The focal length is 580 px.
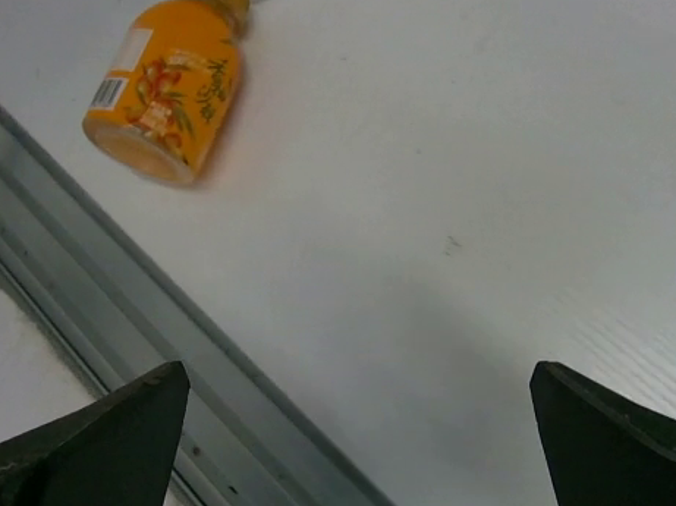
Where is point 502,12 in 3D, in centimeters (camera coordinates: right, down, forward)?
(8.8, -12.9, 31.2)

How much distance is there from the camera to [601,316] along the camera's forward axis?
256 mm

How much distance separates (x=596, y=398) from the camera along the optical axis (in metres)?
0.110

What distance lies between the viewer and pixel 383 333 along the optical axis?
0.290 metres

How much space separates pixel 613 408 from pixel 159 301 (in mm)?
288

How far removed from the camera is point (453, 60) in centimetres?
31.4

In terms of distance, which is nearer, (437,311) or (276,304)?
(437,311)

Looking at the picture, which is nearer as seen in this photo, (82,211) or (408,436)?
(408,436)

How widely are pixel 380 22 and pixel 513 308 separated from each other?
18.1 cm

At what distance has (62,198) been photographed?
39.4 centimetres

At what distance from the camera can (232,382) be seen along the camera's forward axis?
31.5 centimetres

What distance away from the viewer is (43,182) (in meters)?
0.404

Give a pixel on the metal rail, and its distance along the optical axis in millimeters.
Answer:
(238, 427), 307 millimeters

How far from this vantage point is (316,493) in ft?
0.928

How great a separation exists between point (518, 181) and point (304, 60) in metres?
0.148

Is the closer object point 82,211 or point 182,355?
point 182,355

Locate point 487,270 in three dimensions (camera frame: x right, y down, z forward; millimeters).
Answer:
(73, 9, 279)

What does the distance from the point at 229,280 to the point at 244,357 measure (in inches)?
1.75
